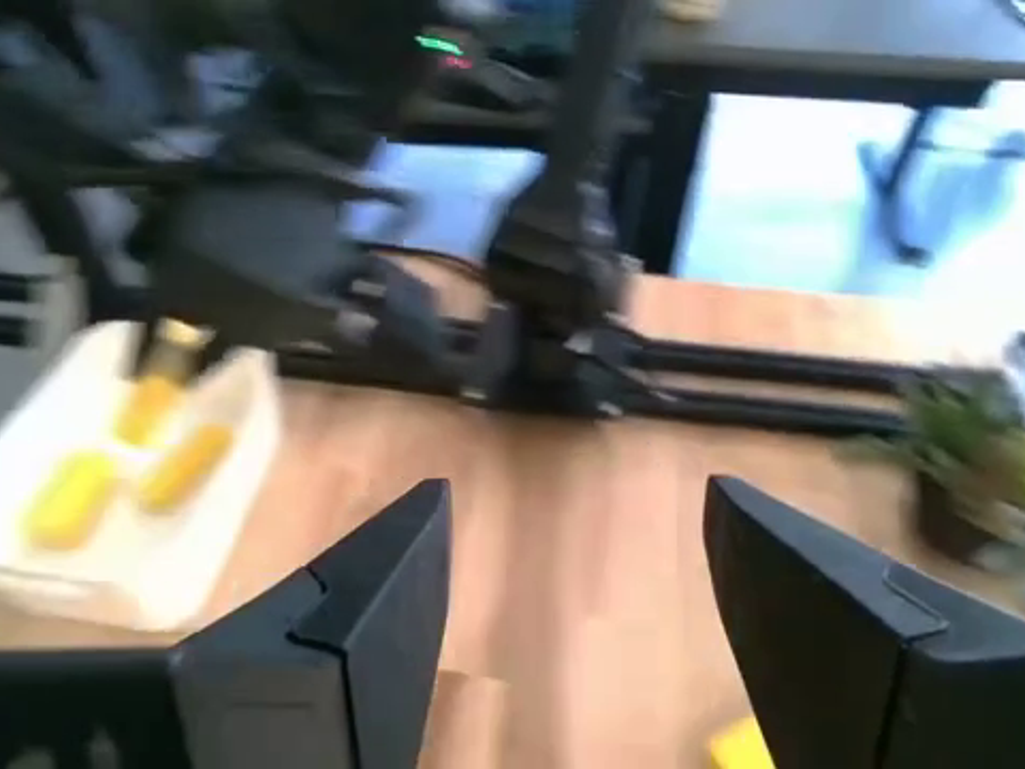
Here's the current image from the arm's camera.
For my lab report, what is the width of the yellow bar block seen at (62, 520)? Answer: 3.9 centimetres
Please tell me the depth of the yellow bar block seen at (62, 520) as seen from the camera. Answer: 44.3 centimetres
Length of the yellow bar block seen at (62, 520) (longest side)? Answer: 7.5 centimetres
